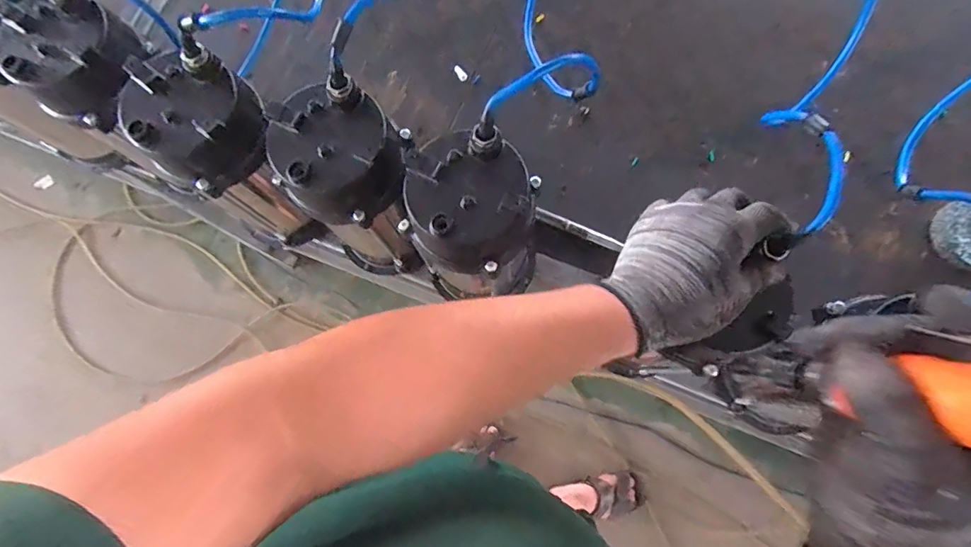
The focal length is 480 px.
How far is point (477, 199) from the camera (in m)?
0.409
